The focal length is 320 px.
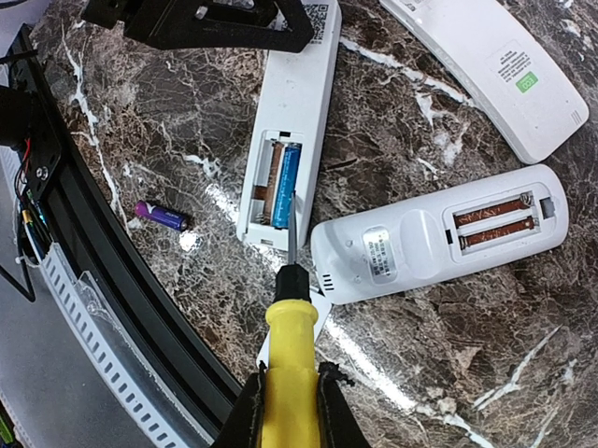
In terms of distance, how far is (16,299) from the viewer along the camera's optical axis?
28.3 cm

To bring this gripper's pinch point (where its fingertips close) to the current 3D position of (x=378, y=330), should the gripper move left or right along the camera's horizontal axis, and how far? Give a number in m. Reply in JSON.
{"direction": "right", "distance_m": 0.050}

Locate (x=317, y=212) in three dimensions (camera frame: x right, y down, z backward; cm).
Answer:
(1.5, -0.7, -17.8)

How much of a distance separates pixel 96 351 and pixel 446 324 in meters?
0.28

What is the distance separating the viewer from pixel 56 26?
0.26 metres

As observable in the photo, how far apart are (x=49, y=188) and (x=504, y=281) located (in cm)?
37.1

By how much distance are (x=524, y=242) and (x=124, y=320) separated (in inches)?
10.76

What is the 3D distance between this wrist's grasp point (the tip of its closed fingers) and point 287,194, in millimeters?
96

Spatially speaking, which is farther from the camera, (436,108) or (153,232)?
(153,232)

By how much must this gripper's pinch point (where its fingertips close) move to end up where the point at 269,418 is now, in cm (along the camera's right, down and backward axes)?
(-0.6, -0.3, 2.3)

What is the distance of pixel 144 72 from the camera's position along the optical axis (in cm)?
21.6

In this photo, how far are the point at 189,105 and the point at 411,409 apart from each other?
245mm

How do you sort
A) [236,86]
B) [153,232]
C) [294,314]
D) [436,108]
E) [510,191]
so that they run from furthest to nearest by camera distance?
[153,232] > [236,86] > [436,108] > [510,191] > [294,314]

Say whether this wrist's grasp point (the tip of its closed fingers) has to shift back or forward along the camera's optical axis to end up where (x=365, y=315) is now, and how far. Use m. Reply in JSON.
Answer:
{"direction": "forward", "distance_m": 0.078}

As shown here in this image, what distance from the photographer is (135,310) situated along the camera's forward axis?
22.0 cm

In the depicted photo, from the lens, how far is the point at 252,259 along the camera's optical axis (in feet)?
0.63

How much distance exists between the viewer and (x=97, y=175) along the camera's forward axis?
0.758ft

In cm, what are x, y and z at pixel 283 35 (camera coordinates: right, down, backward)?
(-0.3, -8.9, -13.4)

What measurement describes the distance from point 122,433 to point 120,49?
355mm

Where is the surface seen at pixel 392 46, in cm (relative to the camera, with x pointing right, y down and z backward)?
(6.1, -10.6, -16.3)

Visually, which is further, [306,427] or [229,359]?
[229,359]

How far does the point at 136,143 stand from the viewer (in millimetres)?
217

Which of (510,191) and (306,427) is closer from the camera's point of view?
(306,427)

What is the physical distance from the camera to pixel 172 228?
199mm

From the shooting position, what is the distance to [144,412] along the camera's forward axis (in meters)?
0.22

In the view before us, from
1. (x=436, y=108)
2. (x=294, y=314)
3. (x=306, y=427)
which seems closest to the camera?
(x=306, y=427)

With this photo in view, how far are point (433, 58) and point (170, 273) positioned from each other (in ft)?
0.71
